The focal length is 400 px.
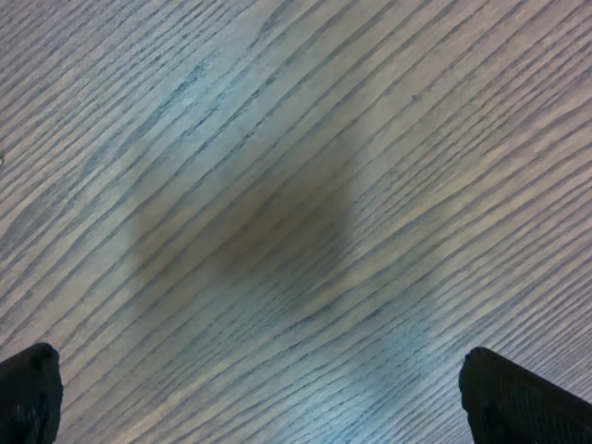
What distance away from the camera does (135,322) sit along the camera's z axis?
7.85 inches

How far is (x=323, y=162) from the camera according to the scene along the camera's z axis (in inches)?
7.77

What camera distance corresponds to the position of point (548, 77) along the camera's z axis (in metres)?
0.203

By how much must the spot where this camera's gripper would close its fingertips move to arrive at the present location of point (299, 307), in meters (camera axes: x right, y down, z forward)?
(0.008, 0.010, 0.113)

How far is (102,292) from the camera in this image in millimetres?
195

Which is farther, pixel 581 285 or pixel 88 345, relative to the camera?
pixel 581 285

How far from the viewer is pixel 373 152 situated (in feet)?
0.654

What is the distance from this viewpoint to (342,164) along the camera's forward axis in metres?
0.199

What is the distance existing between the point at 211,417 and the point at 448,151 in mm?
186

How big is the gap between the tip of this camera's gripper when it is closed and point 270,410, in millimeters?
138

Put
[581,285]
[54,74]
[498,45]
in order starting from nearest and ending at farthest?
[54,74] < [498,45] < [581,285]

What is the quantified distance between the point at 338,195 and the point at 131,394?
0.150m

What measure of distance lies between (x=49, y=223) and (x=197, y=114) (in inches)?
3.55

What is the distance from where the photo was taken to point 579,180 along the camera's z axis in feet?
0.702

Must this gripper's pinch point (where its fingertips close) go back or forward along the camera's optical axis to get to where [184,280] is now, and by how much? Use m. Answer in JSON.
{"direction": "forward", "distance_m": 0.104}

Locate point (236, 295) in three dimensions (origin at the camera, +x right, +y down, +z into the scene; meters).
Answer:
(-0.031, 0.037, 0.203)

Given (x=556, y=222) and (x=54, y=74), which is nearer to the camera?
(x=54, y=74)

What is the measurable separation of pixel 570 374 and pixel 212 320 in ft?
0.657

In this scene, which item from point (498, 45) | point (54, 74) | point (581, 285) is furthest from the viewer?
point (581, 285)

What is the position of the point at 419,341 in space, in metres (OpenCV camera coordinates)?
(0.066, 0.064, 0.219)

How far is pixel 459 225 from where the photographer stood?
21.1cm

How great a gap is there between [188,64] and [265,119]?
0.044m

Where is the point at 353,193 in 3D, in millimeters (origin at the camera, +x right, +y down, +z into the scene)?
(28, -14, 202)

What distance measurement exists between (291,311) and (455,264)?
8.9cm

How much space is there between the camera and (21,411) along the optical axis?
7.7 centimetres

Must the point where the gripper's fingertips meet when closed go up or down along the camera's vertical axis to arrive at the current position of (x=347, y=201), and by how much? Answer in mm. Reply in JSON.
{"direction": "up", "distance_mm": 45}
